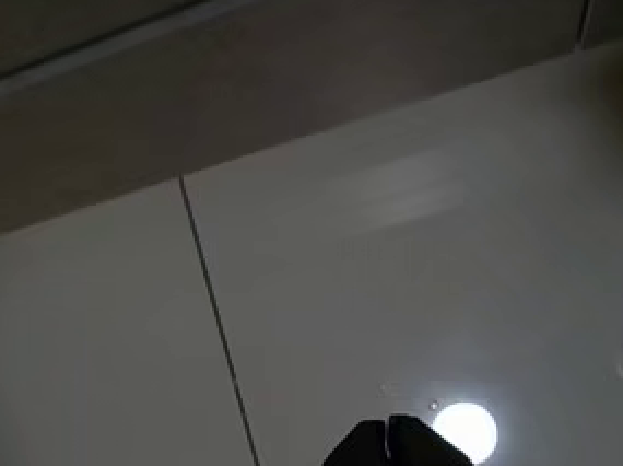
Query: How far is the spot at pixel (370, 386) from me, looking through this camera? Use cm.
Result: 61.3 cm
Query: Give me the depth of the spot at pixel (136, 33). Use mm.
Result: 361 mm
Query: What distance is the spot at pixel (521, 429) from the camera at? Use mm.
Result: 586 mm
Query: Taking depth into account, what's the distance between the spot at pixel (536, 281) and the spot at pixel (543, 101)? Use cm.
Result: 11.7 cm
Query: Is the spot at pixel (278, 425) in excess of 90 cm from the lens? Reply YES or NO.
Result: NO
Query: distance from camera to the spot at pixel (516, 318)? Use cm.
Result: 58.7 cm
